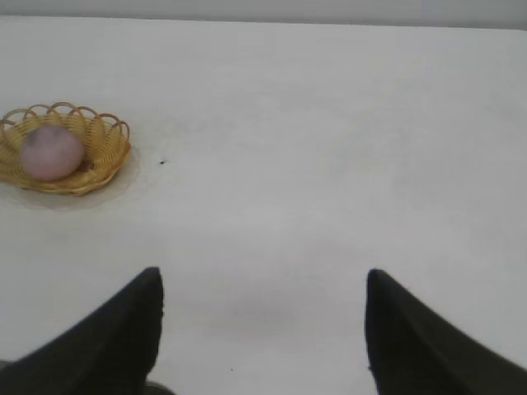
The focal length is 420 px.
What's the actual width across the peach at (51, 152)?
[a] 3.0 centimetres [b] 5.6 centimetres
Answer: b
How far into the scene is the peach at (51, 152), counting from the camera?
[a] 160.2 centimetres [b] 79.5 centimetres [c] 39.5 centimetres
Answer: c
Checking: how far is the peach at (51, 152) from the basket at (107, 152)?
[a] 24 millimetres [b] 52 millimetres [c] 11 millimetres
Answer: b
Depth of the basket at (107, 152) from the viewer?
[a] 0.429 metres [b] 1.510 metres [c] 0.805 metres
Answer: a
